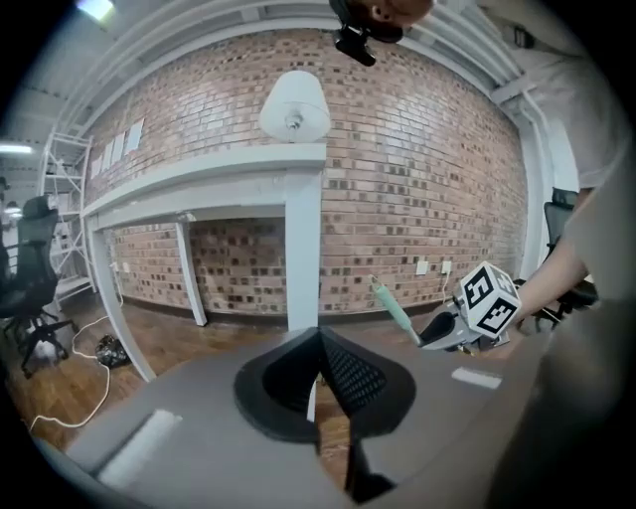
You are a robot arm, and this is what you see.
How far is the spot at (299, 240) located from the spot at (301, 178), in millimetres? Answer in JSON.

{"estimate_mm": 88}

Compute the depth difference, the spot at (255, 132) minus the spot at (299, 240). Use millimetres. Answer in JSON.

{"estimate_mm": 463}

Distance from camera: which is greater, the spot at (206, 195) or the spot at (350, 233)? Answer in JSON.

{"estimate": "spot at (350, 233)"}

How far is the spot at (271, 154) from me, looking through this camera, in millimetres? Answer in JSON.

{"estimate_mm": 167}

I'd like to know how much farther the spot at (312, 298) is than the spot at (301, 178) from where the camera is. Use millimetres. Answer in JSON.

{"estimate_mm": 39}

